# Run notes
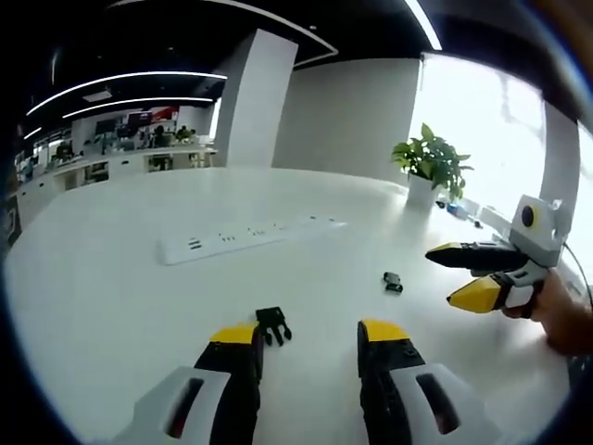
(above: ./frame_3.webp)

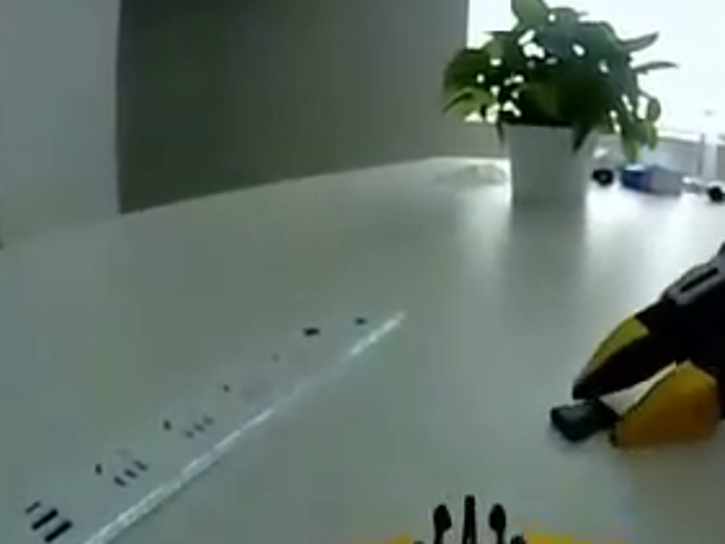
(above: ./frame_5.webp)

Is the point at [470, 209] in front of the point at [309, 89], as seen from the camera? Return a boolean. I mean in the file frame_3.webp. true
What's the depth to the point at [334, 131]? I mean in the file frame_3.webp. 2.36 m
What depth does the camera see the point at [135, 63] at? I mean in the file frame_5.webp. 2.83 m
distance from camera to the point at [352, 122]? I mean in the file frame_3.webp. 2.16 m
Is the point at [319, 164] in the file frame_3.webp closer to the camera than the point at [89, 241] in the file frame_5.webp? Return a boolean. false
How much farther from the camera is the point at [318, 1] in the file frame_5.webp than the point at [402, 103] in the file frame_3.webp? 0.62 m
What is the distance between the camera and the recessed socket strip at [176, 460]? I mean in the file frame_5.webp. 0.21 m
